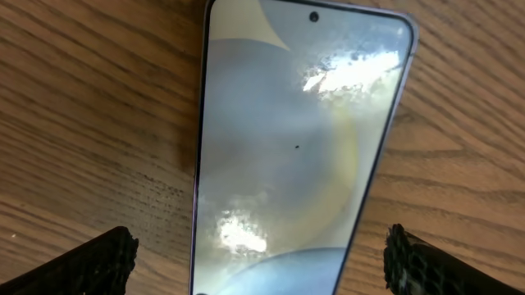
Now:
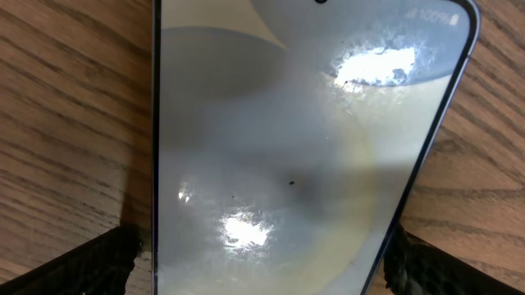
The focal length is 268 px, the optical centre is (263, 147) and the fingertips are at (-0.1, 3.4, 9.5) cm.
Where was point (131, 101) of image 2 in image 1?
[180, 93]
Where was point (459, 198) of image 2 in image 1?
[419, 158]
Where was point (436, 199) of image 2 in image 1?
[402, 159]
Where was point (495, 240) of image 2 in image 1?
[448, 190]
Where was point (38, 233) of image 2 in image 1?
[102, 198]
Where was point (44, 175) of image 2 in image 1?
[111, 151]
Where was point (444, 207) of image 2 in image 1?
[408, 166]
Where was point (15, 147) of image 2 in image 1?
[91, 129]
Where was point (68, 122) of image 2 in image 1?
[132, 109]
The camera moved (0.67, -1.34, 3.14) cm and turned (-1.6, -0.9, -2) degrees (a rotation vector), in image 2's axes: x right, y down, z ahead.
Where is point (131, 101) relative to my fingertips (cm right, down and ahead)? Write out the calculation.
Match in image 1: (180, 93)
Lens distortion: small
Corrected for the turn = (180, 93) rotated by (1.6, 0.9, 2) degrees = (186, 83)
Disparity in x = 186 - 131 = 55 px
Pixels from centre = 186 - 263 = -77 px
Depth = (focal length * move right - pixels from centre * move ahead) / disparity = (268 * 0.67 - (-77) * 3.14) / 55 = (179.56 - (-241.78)) / 55 = 421.34 / 55 = 7.7 cm
Right of the camera = (x - centre x) * depth / focal length = (131 - 263) * 7.7 / 268 = -3.8 cm
Down from the camera = (y - centre y) * depth / focal length = (101 - 147) * 7.7 / 268 = -1.3 cm
Offset = (right, down, depth) - fingertips = (-3.8, -1.3, 7.7) - (-0.1, 3.4, 9.5) = (-3.7, -4.7, -1.8) cm
Between the fingers? no
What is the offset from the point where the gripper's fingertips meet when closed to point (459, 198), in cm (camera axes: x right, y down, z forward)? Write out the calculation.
Match in image 1: (419, 158)
Lens distortion: small
Corrected for the turn = (419, 158) rotated by (1.6, 0.9, 2) degrees = (424, 156)
Disparity in y = 156 - 198 = -42 px
Pixels from centre = 156 - 147 = 9 px
Depth = (focal length * move down - pixels from centre * move ahead) / disparity = (268 * (-1.34) - 9 * 3.14) / (-42) = (-359.12 - 28.26) / (-42) = -387.38 / (-42) = 9.2 cm
Right of the camera ~ 6.9 cm
Down from the camera ~ 1.8 cm
Offset = (right, down, depth) - fingertips = (6.9, 1.8, 9.2) - (-0.1, 3.4, 9.5) = (7.0, -1.6, -0.3) cm
Between the fingers? no
